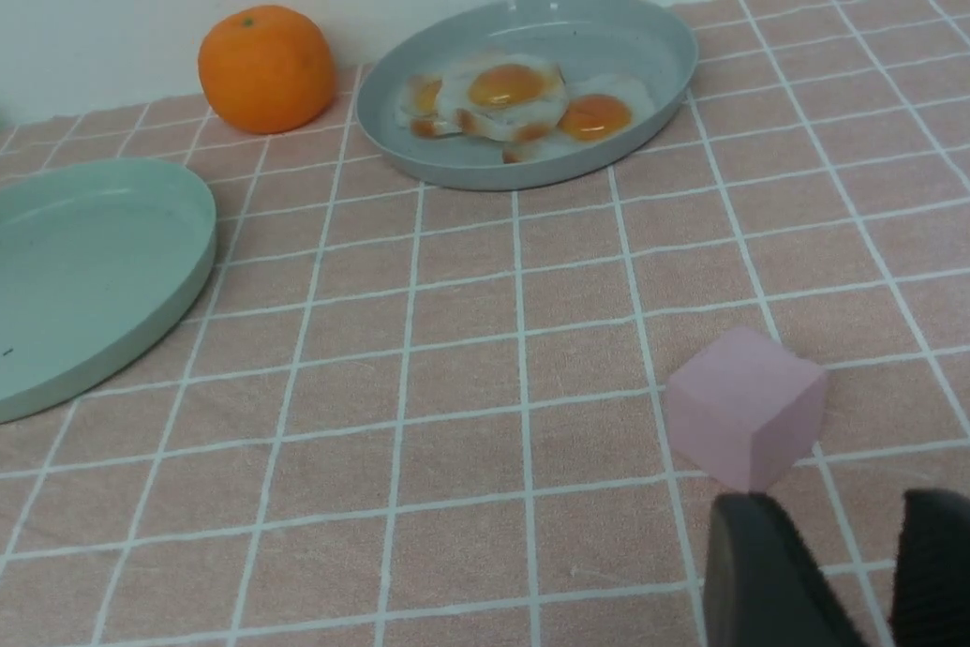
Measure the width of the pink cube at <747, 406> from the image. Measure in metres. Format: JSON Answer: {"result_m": 0.053}
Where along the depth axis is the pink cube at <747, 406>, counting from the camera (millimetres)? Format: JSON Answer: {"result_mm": 254}
